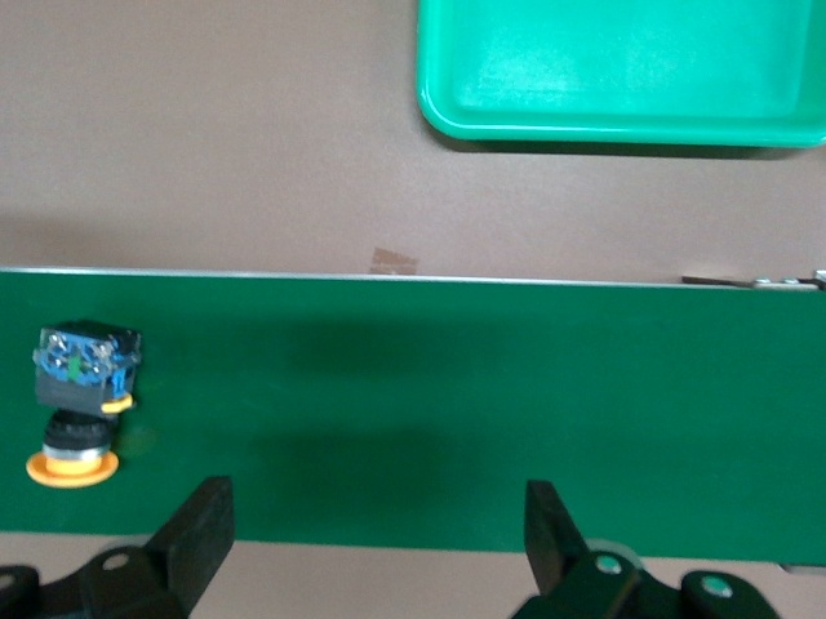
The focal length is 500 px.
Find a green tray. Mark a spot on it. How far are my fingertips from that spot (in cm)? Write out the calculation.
Where the fingertips would meet: at (383, 493), depth ≈ 16.4 cm
Green tray: at (374, 412), depth ≈ 26.4 cm
Ahead = object depth - fingertip depth = 26.4 - 16.4 = 10.0 cm
Right of the fingertips ≈ -1.1 cm
Down from the fingertips ≈ -0.7 cm
Distance = sqrt(ahead^2 + right^2 + down^2) = sqrt(10.0^2 + (-1.1)^2 + (-0.7)^2) = 10.1 cm
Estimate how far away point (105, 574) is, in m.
0.101
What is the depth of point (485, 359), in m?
0.259
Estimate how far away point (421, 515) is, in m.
0.270
